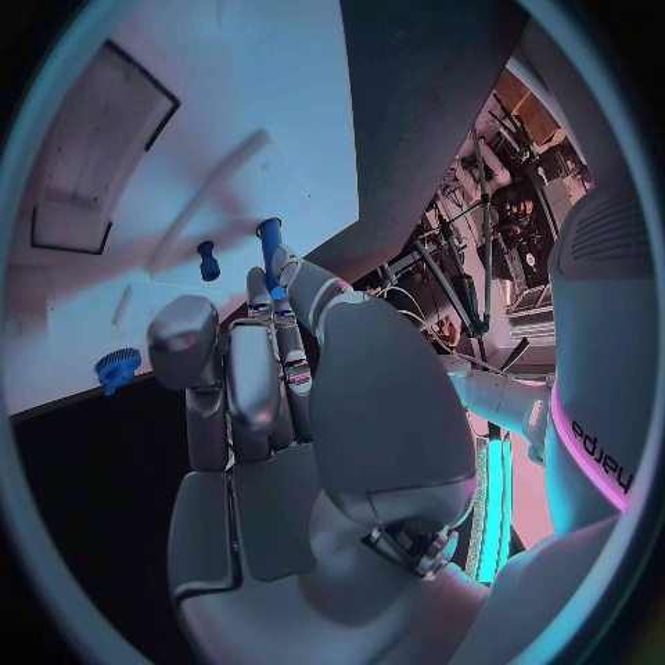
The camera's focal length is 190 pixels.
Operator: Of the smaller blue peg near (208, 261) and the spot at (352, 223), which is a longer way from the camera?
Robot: The spot at (352, 223).
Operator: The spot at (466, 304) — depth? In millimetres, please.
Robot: 557 millimetres.
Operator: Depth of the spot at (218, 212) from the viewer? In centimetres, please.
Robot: The depth is 9.4 centimetres.
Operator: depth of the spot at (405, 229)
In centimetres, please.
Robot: Approximately 37.1 centimetres.
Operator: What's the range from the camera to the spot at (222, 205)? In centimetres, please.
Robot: That's 9.2 centimetres.
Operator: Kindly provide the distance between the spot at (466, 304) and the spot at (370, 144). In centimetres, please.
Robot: 64.0 centimetres
